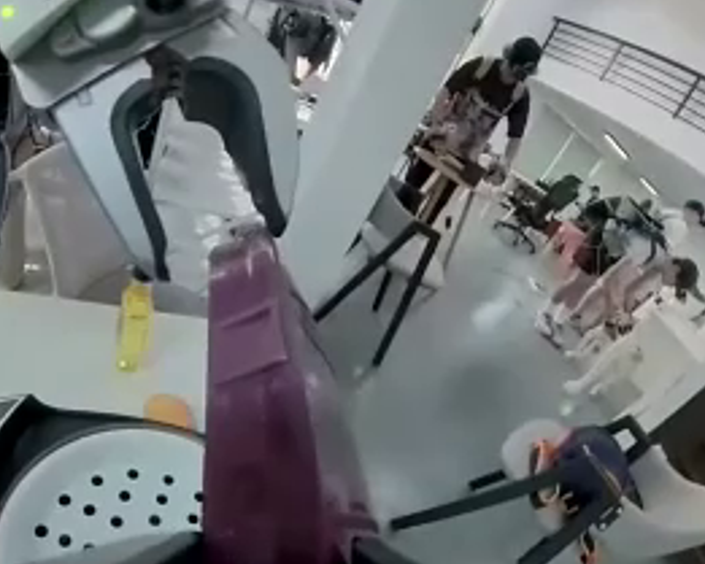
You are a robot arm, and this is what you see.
### From the camera's point of view, which is nearer: the spot at (33, 12) or the spot at (379, 209)?
The spot at (33, 12)

### Give the depth of the spot at (14, 233) relative to the camera.
About 130 centimeters

### Determine whether the spot at (249, 400) is positioned farther from the camera than the spot at (428, 182). (Y/N)
N

### Would you say the spot at (525, 381) sits under 170 centimeters away from the camera? (Y/N)
N

### Roughly how far is the spot at (33, 12) from the spot at (14, 233) in the actual scene?
About 170 centimeters

